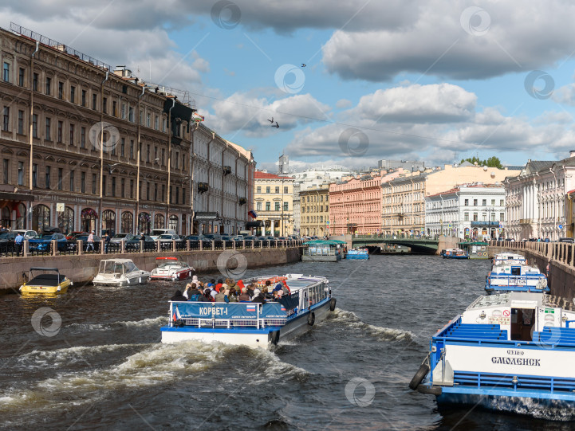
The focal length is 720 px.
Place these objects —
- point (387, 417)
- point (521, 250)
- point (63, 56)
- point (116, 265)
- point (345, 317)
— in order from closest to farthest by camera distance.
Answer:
point (387, 417) < point (345, 317) < point (116, 265) < point (63, 56) < point (521, 250)

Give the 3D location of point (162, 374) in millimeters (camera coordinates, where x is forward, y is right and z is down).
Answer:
(15698, -2727, 3473)

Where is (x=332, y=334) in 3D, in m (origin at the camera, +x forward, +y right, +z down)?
(23.23, 1.46, 3.82)

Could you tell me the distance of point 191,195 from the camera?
242 ft

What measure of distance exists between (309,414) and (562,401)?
4563 millimetres

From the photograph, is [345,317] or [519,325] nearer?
[519,325]

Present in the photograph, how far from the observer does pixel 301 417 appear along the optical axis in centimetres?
1351

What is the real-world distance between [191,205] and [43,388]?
60.2 metres

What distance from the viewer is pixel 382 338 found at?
22.2 m

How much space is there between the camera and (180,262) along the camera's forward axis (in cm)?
4472

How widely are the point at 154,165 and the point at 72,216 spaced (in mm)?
14946

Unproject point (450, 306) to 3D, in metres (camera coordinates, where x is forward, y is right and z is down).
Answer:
(32.45, 7.28, 4.07)

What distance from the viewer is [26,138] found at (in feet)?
152

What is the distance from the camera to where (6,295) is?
30.1 metres

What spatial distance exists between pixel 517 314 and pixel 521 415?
2485 mm

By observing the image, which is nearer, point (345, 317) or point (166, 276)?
point (345, 317)

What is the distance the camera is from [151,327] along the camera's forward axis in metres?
22.6

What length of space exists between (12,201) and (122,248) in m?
8.16

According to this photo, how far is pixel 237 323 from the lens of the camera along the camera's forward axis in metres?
18.9

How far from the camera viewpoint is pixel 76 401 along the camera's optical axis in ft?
44.2

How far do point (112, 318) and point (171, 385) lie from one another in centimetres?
1037

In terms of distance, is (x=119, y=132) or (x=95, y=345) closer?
(x=95, y=345)

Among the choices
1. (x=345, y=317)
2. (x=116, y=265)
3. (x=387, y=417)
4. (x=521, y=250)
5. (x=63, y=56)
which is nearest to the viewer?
(x=387, y=417)
